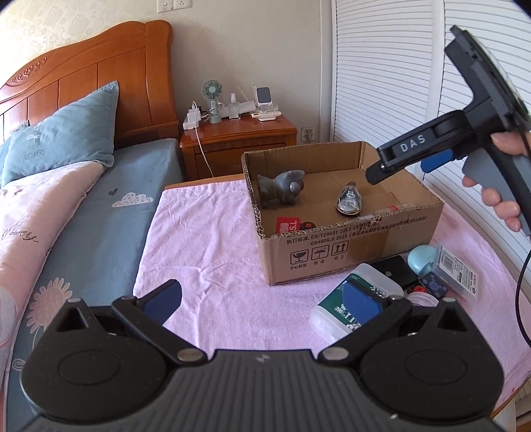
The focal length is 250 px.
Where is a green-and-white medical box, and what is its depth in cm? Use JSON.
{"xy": [333, 304], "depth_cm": 21.8}
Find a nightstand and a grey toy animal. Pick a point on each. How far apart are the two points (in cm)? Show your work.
Nightstand: at (239, 139), depth: about 93.2 cm
Grey toy animal: at (281, 187), depth: about 36.9 cm
Offset in the image plane: about 29.8 cm
Depth offset = 93.2 - 36.9 = 56.3 cm
Total distance = sqrt(offset in the image plane^2 + depth offset^2) = sqrt(29.8^2 + 56.3^2) = 63.7 cm
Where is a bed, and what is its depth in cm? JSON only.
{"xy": [83, 212], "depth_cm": 58.9}
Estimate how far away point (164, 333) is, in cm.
6.8
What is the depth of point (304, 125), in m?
1.354
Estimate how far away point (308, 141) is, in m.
1.424
